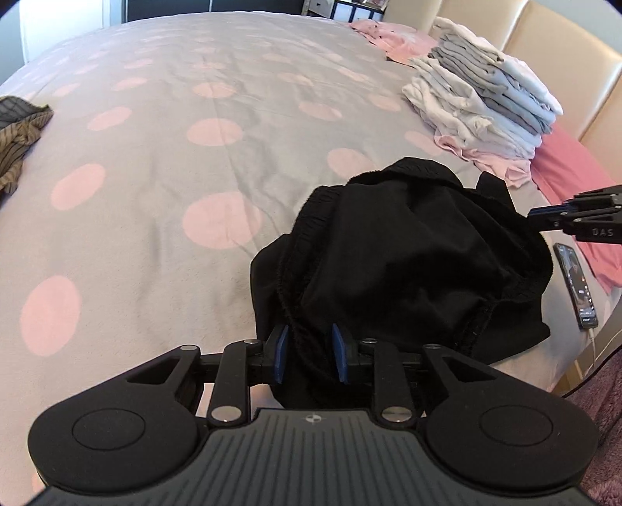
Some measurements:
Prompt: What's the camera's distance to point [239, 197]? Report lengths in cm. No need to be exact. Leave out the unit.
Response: 27

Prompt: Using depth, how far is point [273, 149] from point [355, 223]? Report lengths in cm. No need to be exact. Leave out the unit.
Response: 20

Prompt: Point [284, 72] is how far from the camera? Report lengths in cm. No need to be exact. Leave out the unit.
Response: 51

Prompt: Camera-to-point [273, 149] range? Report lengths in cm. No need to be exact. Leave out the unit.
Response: 33

